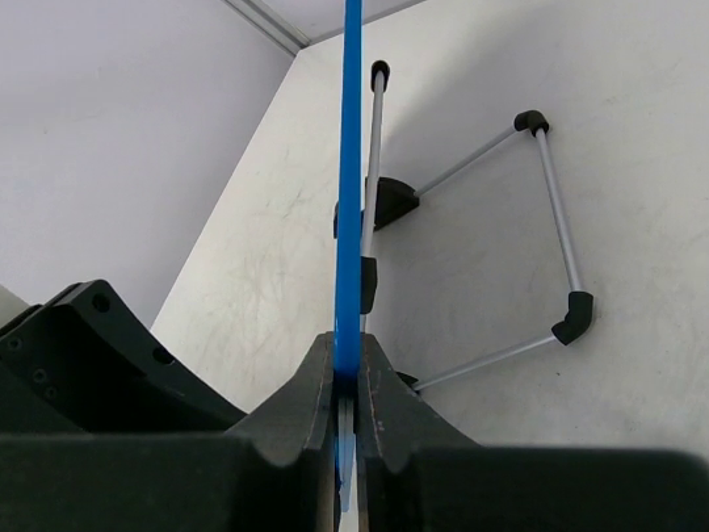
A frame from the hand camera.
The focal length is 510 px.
How far from the camera would you say the surface at <584, 300> is?
Answer: 236 mm
I'm checking: the surface at <197, 11> further than 970 mm from the camera?
Answer: Nope
What's the depth of the surface at <61, 356> in this frame?
Answer: 185 mm
